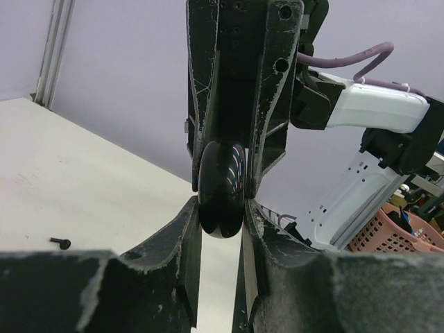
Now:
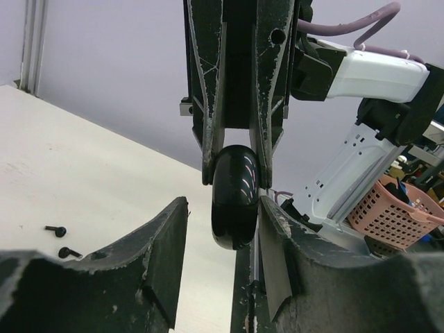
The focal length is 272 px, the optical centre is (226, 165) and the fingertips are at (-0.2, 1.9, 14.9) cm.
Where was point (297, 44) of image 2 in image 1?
[298, 76]
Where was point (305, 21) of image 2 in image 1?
[305, 55]
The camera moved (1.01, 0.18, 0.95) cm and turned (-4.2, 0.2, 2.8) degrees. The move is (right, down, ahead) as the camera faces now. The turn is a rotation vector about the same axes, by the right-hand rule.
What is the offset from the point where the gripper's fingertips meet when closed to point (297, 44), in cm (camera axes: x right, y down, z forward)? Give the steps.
In image 1: (298, 76)
Lens distortion: small
With the camera's turn undone = (298, 76) rotated by (4.2, -0.2, -2.8) degrees = (294, 50)
Disparity in y = 50 - 44 = 6 px, too small to triangulate
Depth by eye: about 25.4 cm
Right of the camera: about 6.7 cm
Down from the camera: about -11.5 cm
From the fingertips = (right, down, depth) - fingertips = (6.7, -11.5, 25.4) - (-0.2, 1.9, 14.9) = (6.9, -13.4, 10.5) cm
Between the fingers? no
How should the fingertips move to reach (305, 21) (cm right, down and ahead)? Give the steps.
In image 1: (305, 55)
Lens distortion: small
With the camera's turn undone = (305, 55) rotated by (4.2, -0.2, -2.8) degrees = (300, 27)
Disparity in y = 27 - 21 = 6 px, too small to triangulate
Depth by eye: about 24.5 cm
Right of the camera: about 7.2 cm
Down from the camera: about -13.2 cm
From the fingertips = (right, down, depth) - fingertips = (7.2, -13.2, 24.5) - (-0.2, 1.9, 14.9) = (7.4, -15.1, 9.6) cm
Between the fingers? no
